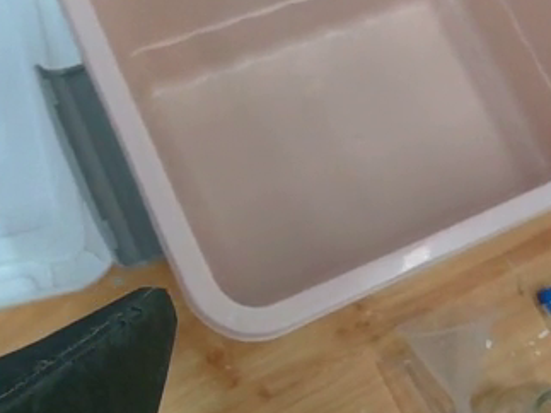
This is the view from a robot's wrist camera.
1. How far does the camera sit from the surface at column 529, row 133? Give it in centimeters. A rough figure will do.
50 cm
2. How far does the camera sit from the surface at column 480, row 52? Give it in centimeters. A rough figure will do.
52 cm
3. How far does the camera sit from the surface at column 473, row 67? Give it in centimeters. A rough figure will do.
52 cm
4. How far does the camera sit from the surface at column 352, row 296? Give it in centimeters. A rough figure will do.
32 cm
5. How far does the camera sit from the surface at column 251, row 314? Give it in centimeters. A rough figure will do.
31 cm
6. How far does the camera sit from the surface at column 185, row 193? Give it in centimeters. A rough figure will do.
47 cm
